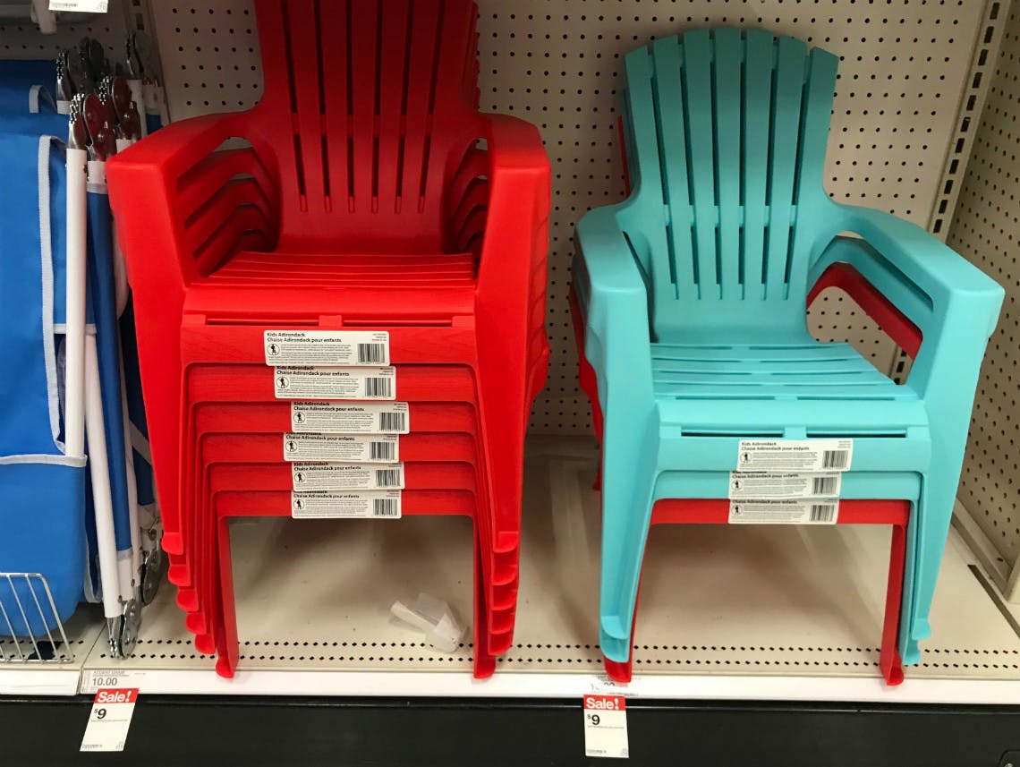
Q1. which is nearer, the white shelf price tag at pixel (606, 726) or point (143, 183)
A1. point (143, 183)

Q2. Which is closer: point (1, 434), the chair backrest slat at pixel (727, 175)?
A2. point (1, 434)

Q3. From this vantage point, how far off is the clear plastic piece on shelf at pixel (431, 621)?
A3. about 0.984 metres

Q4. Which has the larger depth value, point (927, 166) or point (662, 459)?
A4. point (927, 166)

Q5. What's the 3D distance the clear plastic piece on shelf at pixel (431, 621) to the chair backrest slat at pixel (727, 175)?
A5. about 0.517 metres

